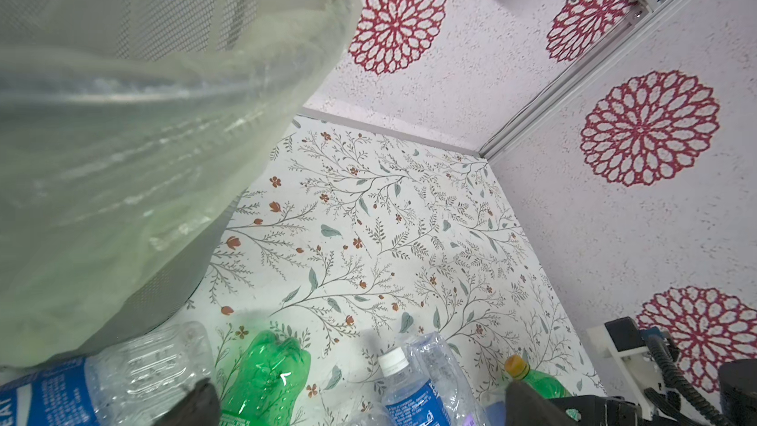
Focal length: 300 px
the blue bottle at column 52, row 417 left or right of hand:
left
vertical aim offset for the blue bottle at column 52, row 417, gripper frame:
9 cm down
